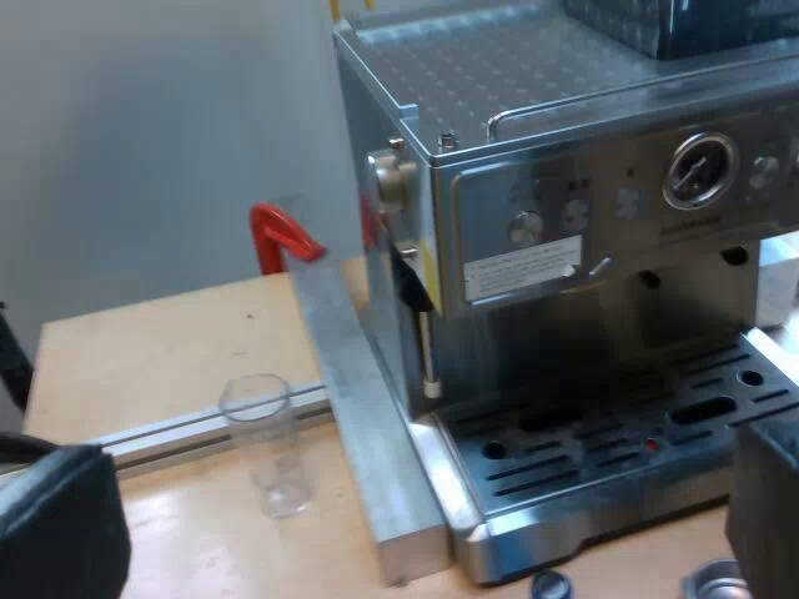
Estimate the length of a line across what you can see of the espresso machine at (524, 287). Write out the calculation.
True size ≈ 32.9 cm
Edges: (367, 302), (756, 266)
Size in pixels = sqrt((756 - 367)^2 + (302 - 266)^2) = 391 px
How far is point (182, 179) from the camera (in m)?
1.16
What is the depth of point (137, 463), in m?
0.66
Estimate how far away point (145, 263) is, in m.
1.21
